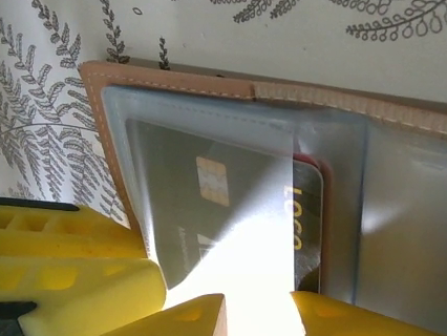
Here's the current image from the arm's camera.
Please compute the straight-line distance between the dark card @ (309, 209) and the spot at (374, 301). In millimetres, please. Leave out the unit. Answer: 26
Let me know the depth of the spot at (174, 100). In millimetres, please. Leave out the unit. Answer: 103
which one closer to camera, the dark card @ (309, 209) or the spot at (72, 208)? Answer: dark card @ (309, 209)
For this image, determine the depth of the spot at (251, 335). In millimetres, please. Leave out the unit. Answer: 125
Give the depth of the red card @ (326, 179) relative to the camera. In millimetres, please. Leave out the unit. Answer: 84
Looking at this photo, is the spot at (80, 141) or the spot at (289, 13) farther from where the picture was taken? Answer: spot at (80, 141)
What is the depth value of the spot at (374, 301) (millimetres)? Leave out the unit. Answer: 90
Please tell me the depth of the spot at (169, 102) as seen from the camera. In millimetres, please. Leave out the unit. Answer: 105
